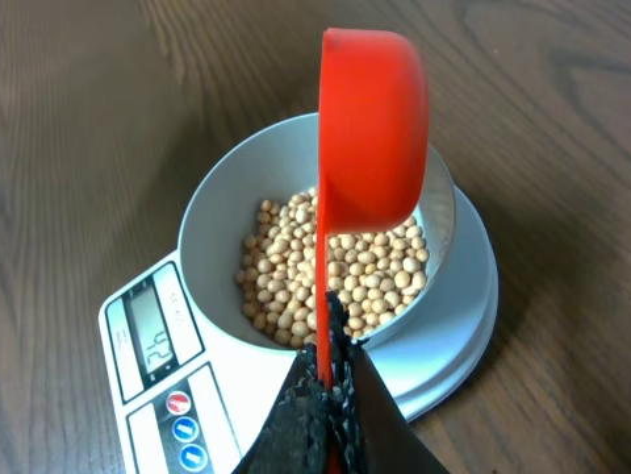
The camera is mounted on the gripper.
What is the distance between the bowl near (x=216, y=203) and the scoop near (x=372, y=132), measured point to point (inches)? I get 4.8 in.
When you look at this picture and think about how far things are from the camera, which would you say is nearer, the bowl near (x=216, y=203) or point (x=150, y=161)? Should be the bowl near (x=216, y=203).
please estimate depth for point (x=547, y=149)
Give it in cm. I'd estimate 26.6 cm.
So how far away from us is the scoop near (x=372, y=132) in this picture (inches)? Estimated at 4.1 in.
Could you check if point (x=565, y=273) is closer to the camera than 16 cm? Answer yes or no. No.
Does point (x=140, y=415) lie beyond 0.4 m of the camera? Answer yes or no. No.
